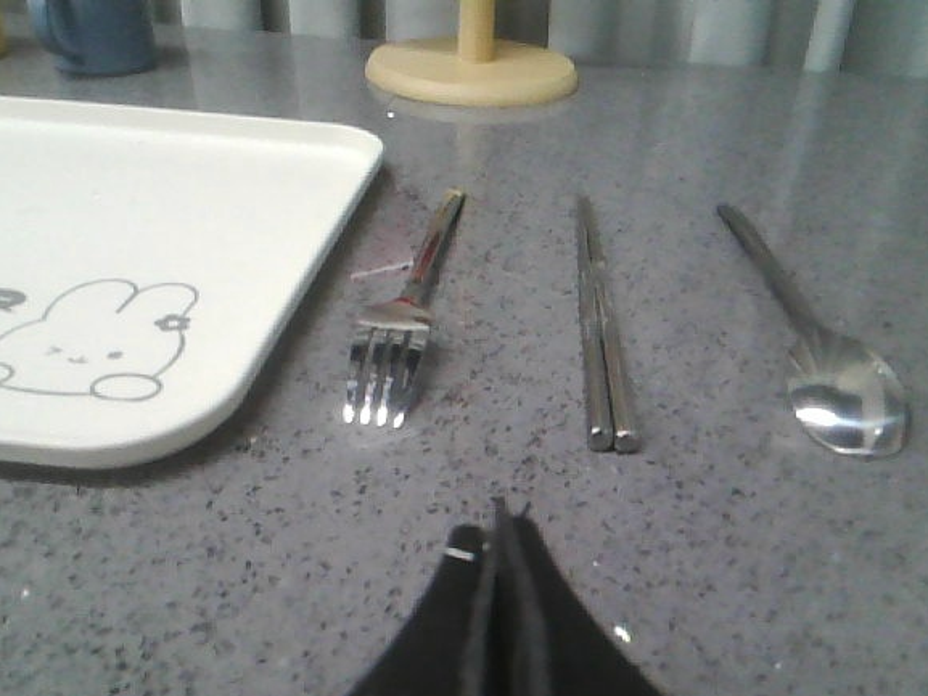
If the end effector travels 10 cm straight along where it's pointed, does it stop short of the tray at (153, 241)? Yes.
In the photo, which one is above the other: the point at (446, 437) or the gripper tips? The point at (446, 437).
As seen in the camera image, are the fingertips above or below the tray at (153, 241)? Below.
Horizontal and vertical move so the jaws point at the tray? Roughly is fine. 14 cm left and 1 cm up.
